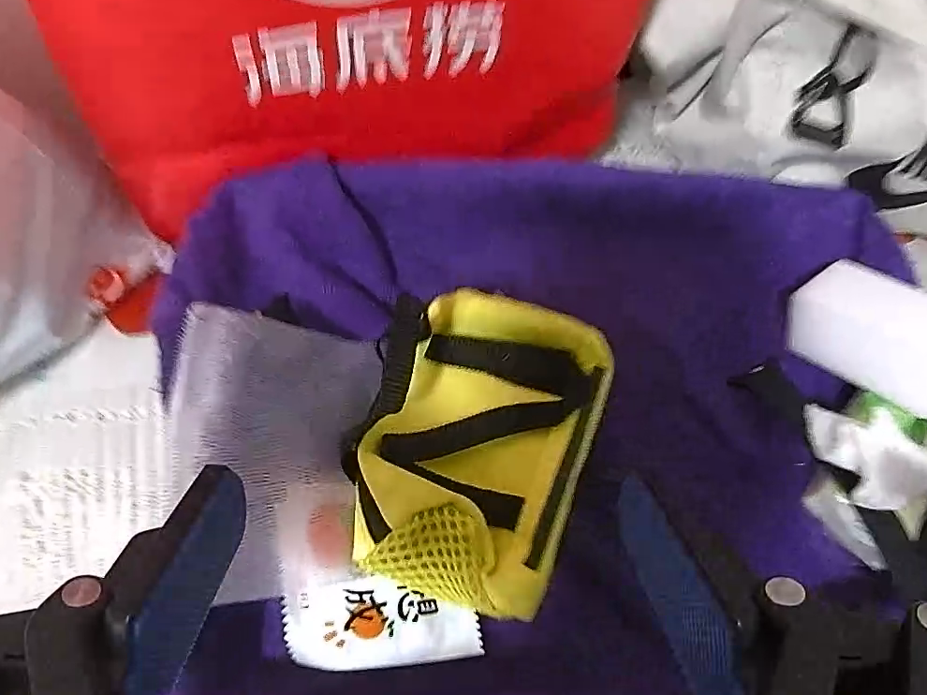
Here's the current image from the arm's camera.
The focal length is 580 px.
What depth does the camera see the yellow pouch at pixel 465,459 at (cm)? 17.5 centimetres
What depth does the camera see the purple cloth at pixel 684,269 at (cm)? 24.7 centimetres
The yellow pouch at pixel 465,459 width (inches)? 2.7 inches
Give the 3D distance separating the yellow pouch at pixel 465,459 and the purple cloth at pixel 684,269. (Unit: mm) 144 millimetres
